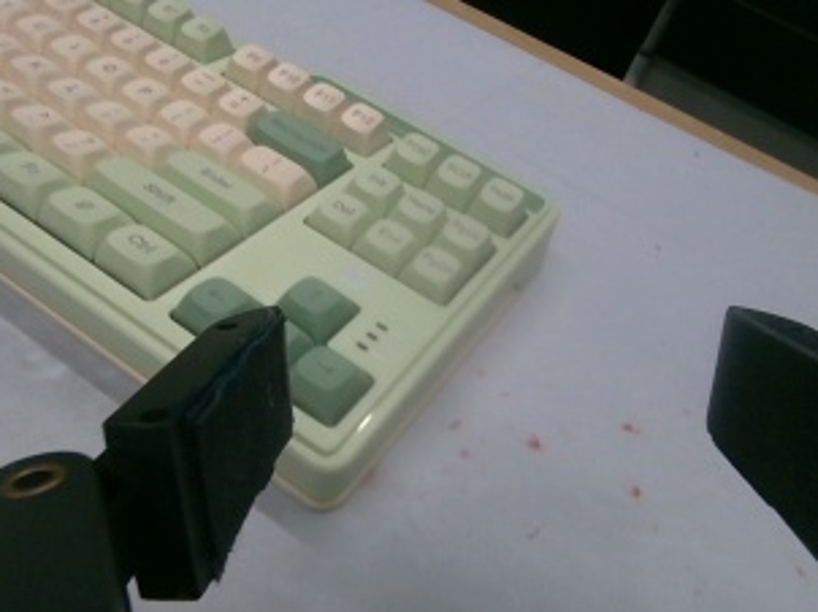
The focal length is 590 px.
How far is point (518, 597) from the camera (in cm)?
15.9
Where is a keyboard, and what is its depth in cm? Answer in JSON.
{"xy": [166, 177], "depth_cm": 19.6}
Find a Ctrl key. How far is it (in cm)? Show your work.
Position in the image: (142, 261)
Opposite edges: (109, 235), (172, 283)
Size in the image = √((172 - 109)² + (283 - 235)²) = 79 px
True size ≈ 2.2 cm
Depth = focal length · true size / size in the image = 590 · 2.2 / 79 = 16.4 cm
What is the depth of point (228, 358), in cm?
7.9
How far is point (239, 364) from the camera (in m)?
0.08
